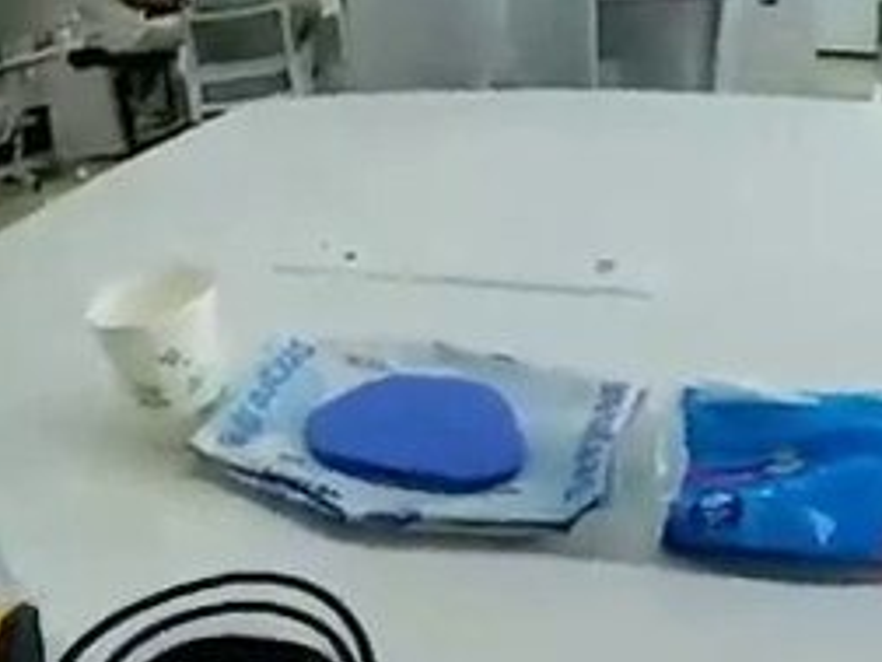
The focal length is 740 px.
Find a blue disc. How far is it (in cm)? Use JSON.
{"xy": [432, 432], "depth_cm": 36.5}
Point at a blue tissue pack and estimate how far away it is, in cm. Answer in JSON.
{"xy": [834, 481], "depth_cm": 26.9}
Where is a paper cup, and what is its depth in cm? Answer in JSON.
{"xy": [152, 323], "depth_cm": 35.5}
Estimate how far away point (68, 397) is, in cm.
44.7
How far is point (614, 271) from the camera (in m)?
0.535
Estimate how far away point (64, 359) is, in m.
0.496
